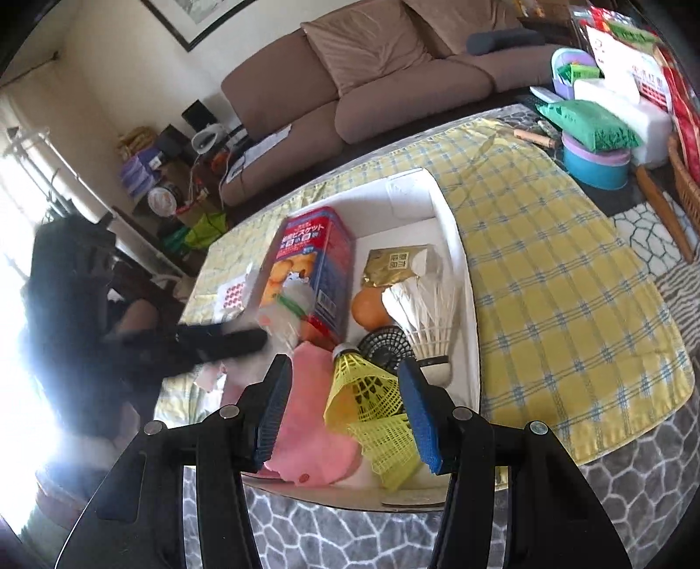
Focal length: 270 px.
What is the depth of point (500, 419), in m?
0.16
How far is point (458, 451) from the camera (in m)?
0.06
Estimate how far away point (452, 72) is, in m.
0.70
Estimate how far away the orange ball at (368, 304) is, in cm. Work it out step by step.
Real size ≈ 4.0 cm
Opposite edges: (364, 288), (375, 329)
Size in pixels = √((375 − 364)² + (329 − 288)²) = 42 px
Distance from the camera = focal length × real size ÷ size in pixels = 270 × 4.0 ÷ 42 = 25.7 cm
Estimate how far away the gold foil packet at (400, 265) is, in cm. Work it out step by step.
Real size ≈ 7.7 cm
Opposite edges: (364, 269), (439, 261)
Size in pixels = √((439 − 364)² + (269 − 261)²) = 75 px
Distance from the camera = focal length × real size ÷ size in pixels = 270 × 7.7 ÷ 75 = 27.7 cm
